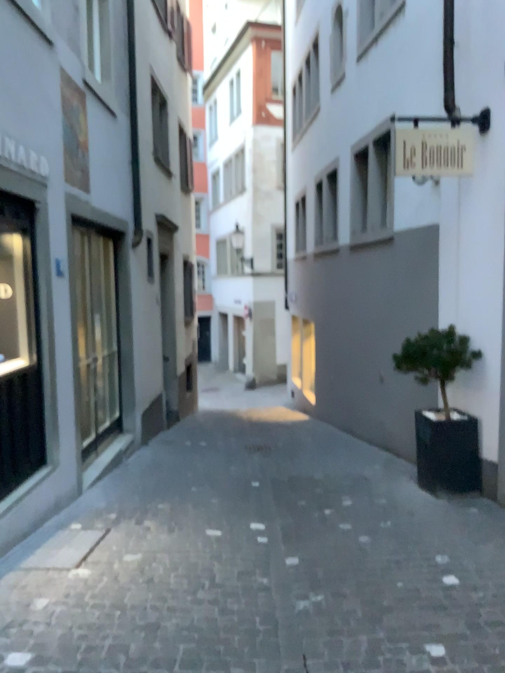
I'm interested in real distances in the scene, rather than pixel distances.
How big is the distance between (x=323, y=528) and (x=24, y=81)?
392cm

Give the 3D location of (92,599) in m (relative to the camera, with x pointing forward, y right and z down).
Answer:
(2.92, -0.82, 1.39)

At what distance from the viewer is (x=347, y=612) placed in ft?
9.19

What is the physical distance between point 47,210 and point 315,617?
3474 millimetres

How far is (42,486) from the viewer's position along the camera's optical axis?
14.2 feet

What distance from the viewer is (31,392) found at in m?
4.33

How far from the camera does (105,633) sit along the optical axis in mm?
2588

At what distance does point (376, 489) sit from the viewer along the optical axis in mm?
4957

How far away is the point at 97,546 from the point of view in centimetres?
367

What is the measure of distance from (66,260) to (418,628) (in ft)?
12.3

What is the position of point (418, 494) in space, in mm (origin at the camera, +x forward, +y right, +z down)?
(4742, 1391, 1377)

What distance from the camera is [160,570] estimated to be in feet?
10.8

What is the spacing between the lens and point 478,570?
10.6 ft

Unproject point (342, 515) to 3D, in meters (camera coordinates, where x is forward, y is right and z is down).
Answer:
(4.33, 0.69, 1.42)

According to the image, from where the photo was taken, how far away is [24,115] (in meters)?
4.14

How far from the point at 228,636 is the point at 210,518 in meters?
1.74
